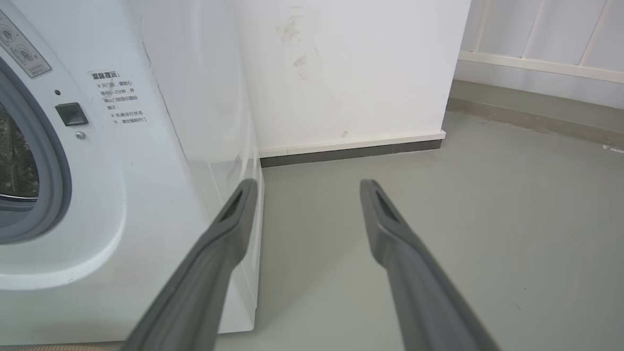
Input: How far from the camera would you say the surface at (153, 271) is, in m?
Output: 0.363 m
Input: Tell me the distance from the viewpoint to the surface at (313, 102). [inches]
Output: 34.1 in
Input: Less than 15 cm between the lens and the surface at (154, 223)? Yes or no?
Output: No
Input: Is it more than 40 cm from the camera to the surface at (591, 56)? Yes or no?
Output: Yes
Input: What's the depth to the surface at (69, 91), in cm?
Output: 22.8 cm
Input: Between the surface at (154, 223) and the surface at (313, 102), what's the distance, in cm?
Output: 66.3 cm
